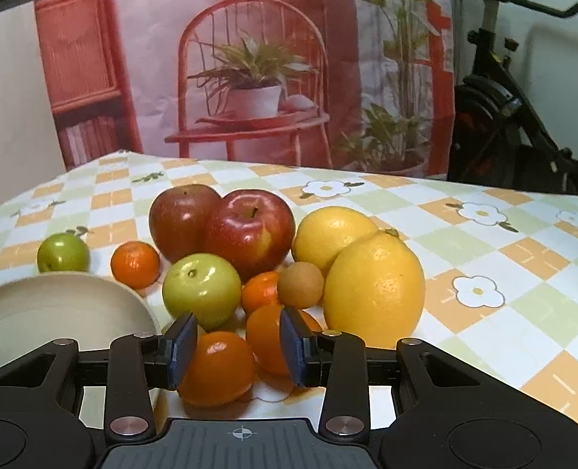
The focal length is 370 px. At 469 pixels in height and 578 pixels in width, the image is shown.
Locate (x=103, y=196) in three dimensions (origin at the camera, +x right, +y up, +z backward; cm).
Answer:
(-23.9, 5.0, -43.2)

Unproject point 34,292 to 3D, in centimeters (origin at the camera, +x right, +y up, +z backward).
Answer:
(-17.9, -4.3, -21.2)

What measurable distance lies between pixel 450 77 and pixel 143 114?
3.195ft

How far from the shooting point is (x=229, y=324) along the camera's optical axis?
21.7 cm

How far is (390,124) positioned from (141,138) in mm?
733

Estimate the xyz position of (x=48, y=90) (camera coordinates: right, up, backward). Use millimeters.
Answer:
(-561, 350, -686)

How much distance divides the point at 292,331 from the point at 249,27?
89.2 centimetres

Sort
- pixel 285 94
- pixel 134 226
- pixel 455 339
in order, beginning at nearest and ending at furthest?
pixel 455 339 → pixel 134 226 → pixel 285 94

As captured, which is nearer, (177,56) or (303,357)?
(303,357)

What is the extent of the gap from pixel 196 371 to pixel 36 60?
1184 mm

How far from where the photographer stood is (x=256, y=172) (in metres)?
0.48

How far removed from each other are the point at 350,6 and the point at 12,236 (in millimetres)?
973

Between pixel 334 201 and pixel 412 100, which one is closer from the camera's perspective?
pixel 334 201

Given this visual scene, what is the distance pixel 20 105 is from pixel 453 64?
56.60 inches

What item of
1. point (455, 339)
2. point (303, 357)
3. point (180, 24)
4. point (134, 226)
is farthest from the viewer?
point (180, 24)

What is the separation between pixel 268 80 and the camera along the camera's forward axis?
891mm

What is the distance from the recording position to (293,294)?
0.18m

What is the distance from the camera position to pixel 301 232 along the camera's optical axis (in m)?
0.23

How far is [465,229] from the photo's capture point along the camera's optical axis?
0.31 metres

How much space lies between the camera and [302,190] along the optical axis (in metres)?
0.41

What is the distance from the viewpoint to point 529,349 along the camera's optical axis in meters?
0.18

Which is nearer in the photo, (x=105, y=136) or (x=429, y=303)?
(x=429, y=303)

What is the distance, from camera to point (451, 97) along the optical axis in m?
1.10
